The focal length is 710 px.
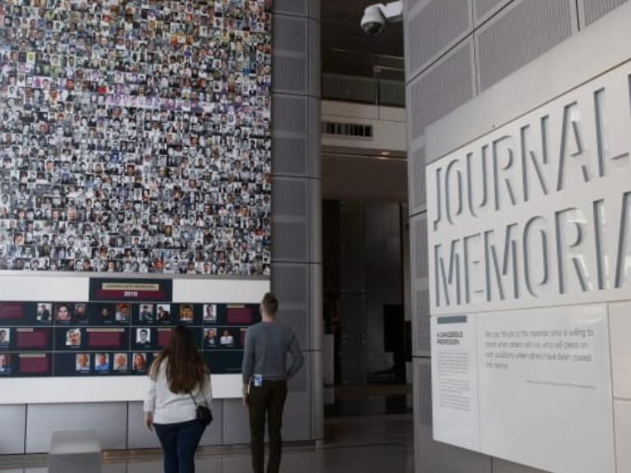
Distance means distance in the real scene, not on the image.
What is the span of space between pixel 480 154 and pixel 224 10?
6.02 meters

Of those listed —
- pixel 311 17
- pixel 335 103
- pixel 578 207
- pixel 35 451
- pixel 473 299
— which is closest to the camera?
pixel 578 207

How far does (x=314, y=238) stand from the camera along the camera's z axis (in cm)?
992

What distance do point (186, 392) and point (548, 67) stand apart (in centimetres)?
364

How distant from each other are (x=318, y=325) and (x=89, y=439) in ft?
12.4

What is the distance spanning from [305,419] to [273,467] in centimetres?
308

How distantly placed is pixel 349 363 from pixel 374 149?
8419mm

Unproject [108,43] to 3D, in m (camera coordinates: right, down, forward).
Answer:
(-2.69, -2.51, 9.27)

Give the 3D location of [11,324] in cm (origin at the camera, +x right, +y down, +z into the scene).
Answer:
(-361, 104, 858)

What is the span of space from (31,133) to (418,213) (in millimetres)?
5361

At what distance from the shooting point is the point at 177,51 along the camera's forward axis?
9.53 m

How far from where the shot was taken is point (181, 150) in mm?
9375

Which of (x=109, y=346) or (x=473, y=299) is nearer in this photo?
(x=473, y=299)

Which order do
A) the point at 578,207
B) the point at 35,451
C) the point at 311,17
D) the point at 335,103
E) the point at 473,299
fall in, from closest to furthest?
1. the point at 578,207
2. the point at 473,299
3. the point at 35,451
4. the point at 311,17
5. the point at 335,103

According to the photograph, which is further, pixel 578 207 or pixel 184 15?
pixel 184 15

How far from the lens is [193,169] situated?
9.38m

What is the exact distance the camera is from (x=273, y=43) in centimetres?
1006

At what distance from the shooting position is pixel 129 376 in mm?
8920

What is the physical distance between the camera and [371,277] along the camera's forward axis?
2076cm

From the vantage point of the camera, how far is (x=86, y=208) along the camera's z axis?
29.3 ft

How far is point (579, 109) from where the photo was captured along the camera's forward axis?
3.88 metres

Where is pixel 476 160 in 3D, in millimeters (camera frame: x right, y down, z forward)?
(1130, -535, 4975)
